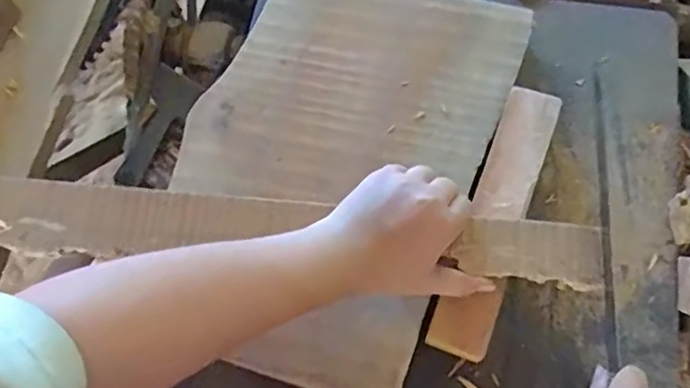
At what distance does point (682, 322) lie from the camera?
489 mm

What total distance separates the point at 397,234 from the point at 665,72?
0.325m

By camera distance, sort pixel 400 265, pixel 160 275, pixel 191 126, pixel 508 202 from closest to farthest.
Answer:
pixel 160 275
pixel 400 265
pixel 508 202
pixel 191 126

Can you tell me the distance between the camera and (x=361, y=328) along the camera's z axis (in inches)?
18.19

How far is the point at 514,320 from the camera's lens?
1.606 feet

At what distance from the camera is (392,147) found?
1.695 feet

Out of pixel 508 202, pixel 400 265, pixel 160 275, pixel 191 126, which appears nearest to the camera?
pixel 160 275

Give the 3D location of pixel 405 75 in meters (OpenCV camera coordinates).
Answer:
(0.052, -0.103, 0.540)

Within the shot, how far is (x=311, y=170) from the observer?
0.515 meters

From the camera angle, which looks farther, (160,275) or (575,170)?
(575,170)

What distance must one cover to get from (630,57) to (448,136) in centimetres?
19.7

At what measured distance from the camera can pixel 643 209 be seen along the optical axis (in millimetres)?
514

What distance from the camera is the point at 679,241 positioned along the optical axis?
49.7 centimetres

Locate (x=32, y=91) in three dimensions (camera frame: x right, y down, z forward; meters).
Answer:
(-0.268, -0.088, 0.539)

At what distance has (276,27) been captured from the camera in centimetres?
56.2

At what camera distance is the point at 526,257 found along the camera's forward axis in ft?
1.481

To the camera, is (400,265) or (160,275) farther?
(400,265)

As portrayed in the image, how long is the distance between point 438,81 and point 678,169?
0.707ft

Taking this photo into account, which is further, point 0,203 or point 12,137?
point 12,137

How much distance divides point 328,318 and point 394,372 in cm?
6.2

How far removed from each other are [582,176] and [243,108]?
0.960 ft

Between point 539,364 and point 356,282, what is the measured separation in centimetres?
17.1

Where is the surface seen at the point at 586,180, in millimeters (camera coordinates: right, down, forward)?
(202, -11, 524)
